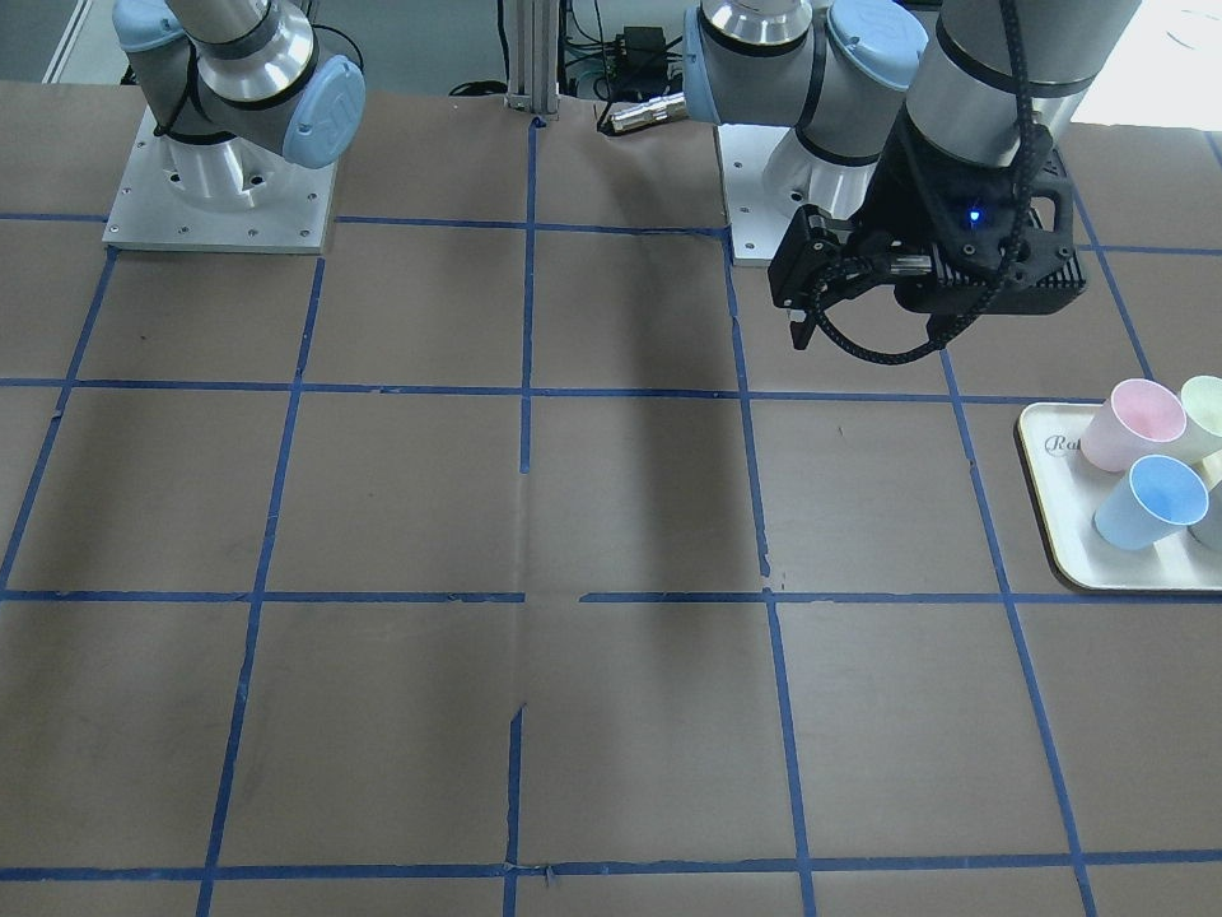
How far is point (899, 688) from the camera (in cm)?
82.7
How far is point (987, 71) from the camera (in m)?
0.38
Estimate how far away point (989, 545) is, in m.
0.90
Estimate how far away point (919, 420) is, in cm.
98.0
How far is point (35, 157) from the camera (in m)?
1.11
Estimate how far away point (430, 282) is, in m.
1.04
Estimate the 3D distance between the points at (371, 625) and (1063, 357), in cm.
82.8
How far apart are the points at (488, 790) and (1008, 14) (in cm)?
66.9
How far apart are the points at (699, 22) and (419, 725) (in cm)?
76.0
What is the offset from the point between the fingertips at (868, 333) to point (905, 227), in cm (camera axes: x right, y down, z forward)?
-1.7, -3.7, -11.8
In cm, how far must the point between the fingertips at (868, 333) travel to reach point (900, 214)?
12.9
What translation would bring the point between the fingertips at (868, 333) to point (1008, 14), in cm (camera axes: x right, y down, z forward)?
-1.2, -9.6, -22.1
